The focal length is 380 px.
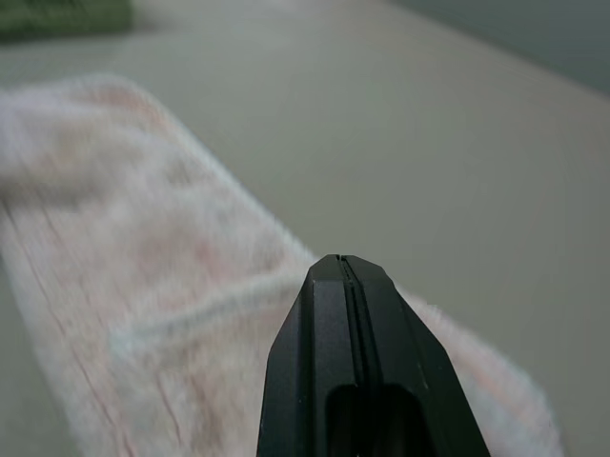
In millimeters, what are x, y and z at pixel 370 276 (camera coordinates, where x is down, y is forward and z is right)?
(10, 80, 15)

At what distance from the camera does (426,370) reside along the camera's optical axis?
6.3 centimetres

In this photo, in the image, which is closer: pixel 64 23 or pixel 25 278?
pixel 25 278

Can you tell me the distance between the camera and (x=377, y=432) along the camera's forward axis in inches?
2.49

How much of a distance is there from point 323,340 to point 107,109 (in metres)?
0.24

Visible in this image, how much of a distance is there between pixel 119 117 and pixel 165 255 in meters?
0.12

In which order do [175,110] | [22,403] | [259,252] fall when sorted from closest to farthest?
[22,403] < [259,252] < [175,110]

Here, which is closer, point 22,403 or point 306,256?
point 22,403

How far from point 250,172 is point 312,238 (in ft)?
0.20

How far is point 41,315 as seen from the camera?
0.483 feet

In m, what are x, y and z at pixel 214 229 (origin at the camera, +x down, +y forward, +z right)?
(0.001, 0.186, -0.042)

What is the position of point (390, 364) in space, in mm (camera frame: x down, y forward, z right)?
(22, 61, 15)

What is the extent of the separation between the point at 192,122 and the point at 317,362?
0.744 ft

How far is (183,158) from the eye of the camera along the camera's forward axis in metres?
0.22

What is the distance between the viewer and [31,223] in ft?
0.58

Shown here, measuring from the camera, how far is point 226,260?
17.3 cm

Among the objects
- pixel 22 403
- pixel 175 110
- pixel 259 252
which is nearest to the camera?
pixel 22 403

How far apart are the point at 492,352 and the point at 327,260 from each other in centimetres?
10.8

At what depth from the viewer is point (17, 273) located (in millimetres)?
159

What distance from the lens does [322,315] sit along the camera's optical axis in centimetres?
6.8

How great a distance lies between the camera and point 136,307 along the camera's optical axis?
0.493ft

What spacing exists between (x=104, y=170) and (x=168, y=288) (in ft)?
0.30

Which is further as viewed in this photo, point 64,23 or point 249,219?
point 64,23
